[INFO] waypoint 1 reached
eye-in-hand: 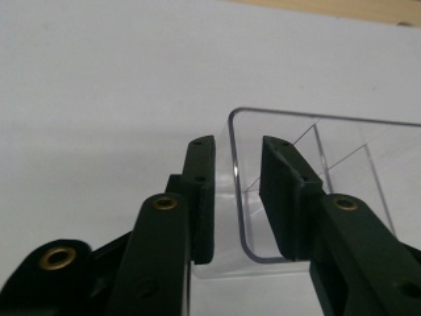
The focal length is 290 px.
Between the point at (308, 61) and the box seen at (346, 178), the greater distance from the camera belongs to the point at (308, 61).
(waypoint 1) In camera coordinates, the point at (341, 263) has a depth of 61 millimetres.
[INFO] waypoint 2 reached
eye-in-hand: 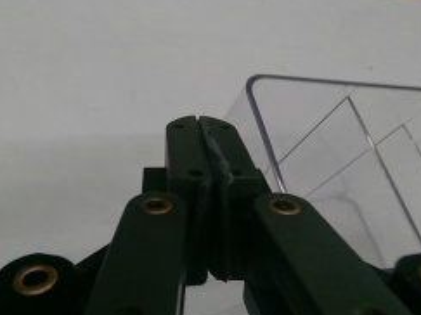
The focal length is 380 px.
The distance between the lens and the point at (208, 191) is 86 millimetres.
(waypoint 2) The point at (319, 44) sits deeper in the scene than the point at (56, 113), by 124 millimetres.
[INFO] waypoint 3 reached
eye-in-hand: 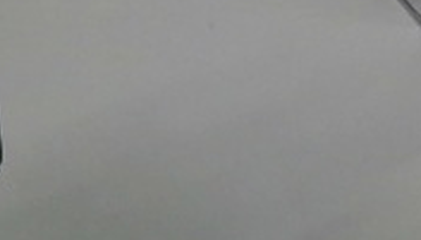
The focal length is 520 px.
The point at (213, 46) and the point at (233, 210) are 67 millimetres apart.
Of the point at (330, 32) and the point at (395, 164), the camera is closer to the point at (395, 164).
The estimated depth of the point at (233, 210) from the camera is 171 millimetres.
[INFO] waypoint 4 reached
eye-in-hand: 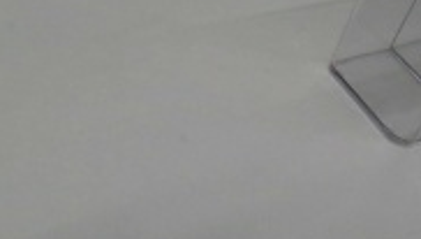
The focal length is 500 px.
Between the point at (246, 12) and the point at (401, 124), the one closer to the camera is the point at (401, 124).
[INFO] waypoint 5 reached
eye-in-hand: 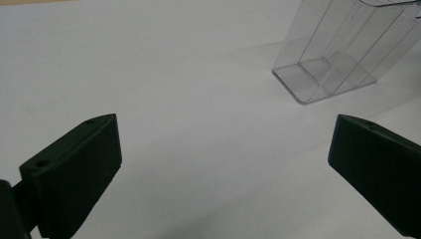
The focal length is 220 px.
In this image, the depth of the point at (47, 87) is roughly 194 millimetres.
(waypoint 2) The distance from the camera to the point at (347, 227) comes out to 236 millimetres.
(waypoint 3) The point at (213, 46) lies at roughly 205 millimetres from the camera.
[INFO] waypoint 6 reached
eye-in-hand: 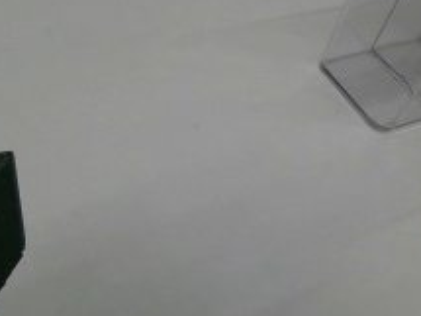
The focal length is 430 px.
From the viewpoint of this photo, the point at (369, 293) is 169 millimetres away.
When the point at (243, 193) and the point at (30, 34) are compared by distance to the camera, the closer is the point at (243, 193).
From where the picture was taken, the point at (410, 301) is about 170 millimetres away.
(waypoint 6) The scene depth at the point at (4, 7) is 243 millimetres.
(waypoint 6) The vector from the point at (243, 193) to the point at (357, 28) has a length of 110 millimetres.
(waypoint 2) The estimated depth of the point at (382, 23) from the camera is 372 millimetres.
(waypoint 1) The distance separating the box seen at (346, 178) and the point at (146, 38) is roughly 216 millimetres.
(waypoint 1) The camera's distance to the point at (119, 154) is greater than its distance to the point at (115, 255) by 137 millimetres.
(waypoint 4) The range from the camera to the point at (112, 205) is 181 millimetres.
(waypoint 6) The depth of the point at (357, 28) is 224 millimetres.
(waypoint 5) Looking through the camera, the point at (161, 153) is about 171 millimetres away.
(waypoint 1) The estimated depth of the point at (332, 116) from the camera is 272 millimetres.
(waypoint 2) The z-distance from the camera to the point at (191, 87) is 242 millimetres.
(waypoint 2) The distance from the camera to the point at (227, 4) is 302 millimetres.
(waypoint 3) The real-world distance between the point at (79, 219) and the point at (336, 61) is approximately 115 millimetres.
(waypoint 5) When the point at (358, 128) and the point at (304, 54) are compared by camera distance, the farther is the point at (304, 54).
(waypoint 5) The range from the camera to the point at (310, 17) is 189 millimetres.
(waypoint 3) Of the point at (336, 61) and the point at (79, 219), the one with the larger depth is the point at (336, 61).
